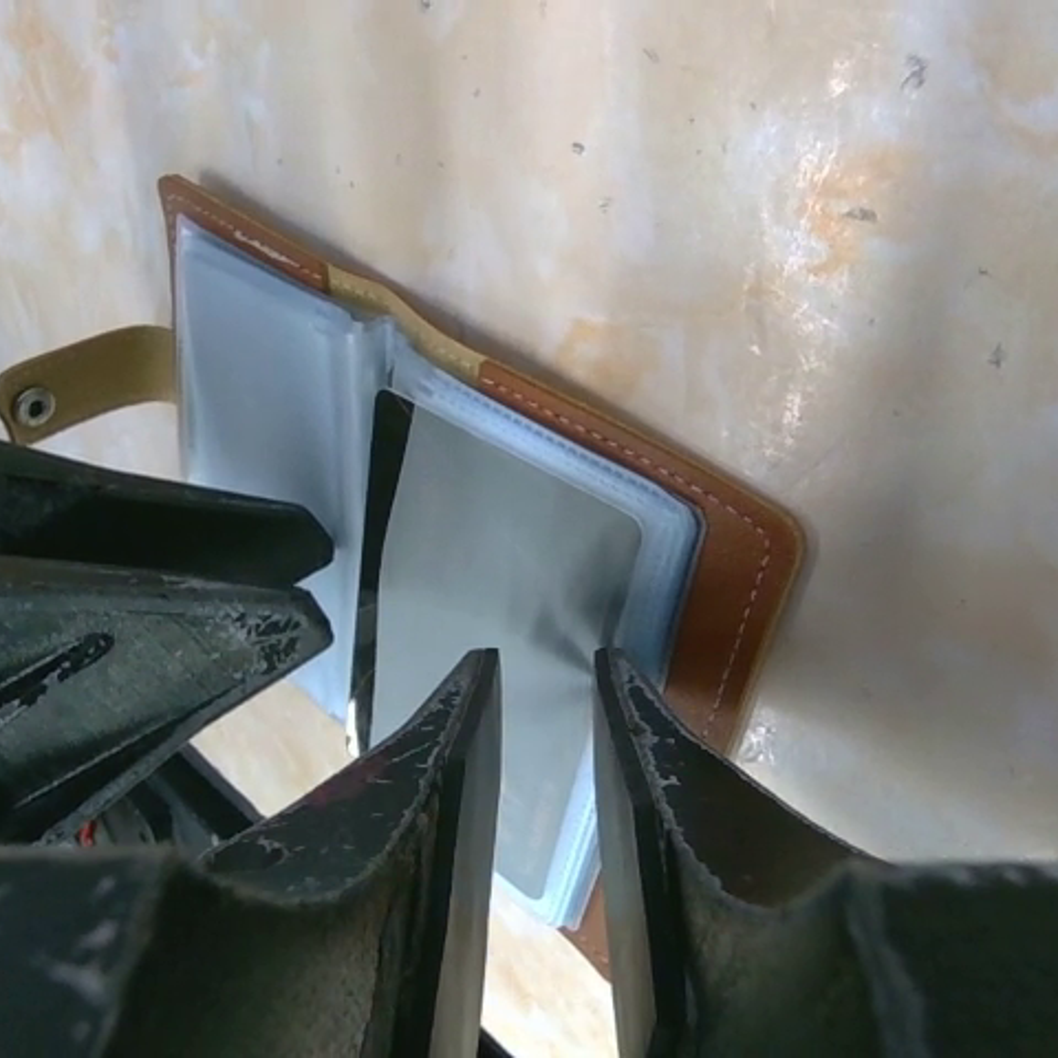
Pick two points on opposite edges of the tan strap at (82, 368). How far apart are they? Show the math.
True span ~ 1.6 cm
Opposite edges: (75, 343), (96, 415)
Span in pixels = sqrt((96 - 75)**2 + (415 - 343)**2) = 75 px
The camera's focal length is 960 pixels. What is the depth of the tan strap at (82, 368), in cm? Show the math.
Distance = focal length * true span / span in pixels = 960 * 1.6 / 75 = 20.5 cm
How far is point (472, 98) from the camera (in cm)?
14.0
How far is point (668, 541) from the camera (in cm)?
13.6
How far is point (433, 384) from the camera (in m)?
0.16
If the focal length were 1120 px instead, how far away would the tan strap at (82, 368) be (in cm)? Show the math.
Distance = focal length * true span / span in pixels = 1120 * 1.6 / 75 = 23.9 cm
